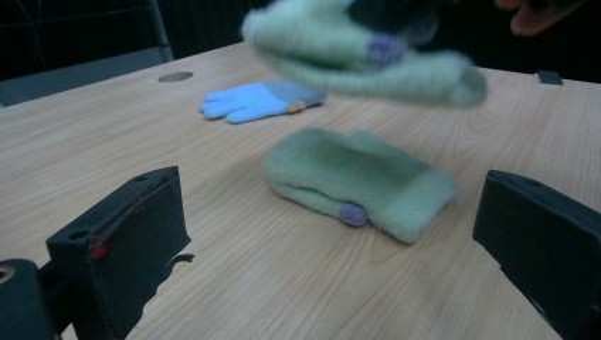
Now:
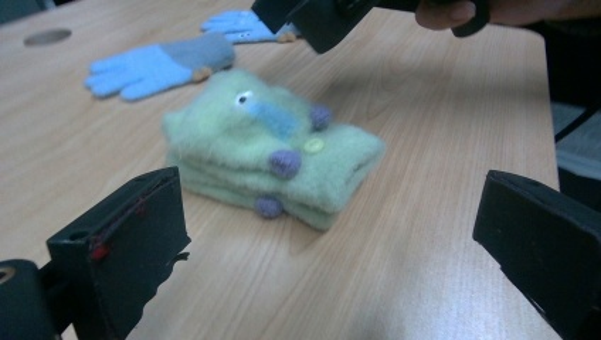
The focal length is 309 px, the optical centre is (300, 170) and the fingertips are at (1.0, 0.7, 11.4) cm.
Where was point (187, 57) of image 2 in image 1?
[284, 93]
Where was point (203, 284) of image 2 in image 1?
[284, 275]
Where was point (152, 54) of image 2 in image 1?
[255, 89]
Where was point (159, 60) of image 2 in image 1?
[261, 94]
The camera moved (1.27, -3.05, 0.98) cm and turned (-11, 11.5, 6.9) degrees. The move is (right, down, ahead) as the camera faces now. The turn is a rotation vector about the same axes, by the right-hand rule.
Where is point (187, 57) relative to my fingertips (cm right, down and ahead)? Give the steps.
Same point in image 1: (284, 93)
Lens distortion: small
With the camera's turn undone = (284, 93) rotated by (11, -11.5, -6.9) degrees = (203, 29)
Disparity in y = 29 - 57 = -28 px
Pixels from centre = 29 - 170 = -141 px
Depth = (focal length * move down - pixels from centre * move ahead) / disparity = (309 * (-3.05) - (-141) * 0.98) / (-28) = (-942.45 - (-138.18)) / (-28) = -804.27 / (-28) = 28.7 cm
Right of the camera = (x - centre x) * depth / focal length = (187 - 300) * 28.7 / 309 = -10.5 cm
Down from the camera = (y - centre y) * depth / focal length = (57 - 170) * 28.7 / 309 = -10.5 cm
Offset = (right, down, depth) - fingertips = (-10.5, -10.5, 28.7) - (1.0, 0.7, 11.4) = (-11.5, -11.2, 17.3) cm
Is that point where the fingertips would close? no
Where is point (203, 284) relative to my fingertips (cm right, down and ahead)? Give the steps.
Same point in image 1: (284, 275)
Lens distortion: small
With the camera's turn undone = (284, 275) rotated by (11, -11.5, -6.9) degrees = (232, 219)
Disparity in y = 219 - 284 = -65 px
Pixels from centre = 219 - 170 = 49 px
Depth = (focal length * move down - pixels from centre * move ahead) / disparity = (309 * (-3.05) - 49 * 0.98) / (-65) = (-942.45 - 48.02) / (-65) = -990.47 / (-65) = 15.2 cm
Right of the camera = (x - centre x) * depth / focal length = (203 - 300) * 15.2 / 309 = -4.8 cm
Down from the camera = (y - centre y) * depth / focal length = (284 - 170) * 15.2 / 309 = 5.6 cm
Offset = (right, down, depth) - fingertips = (-4.8, 5.6, 15.2) - (1.0, 0.7, 11.4) = (-5.8, 4.9, 3.8) cm
Is that point where the fingertips would close? no
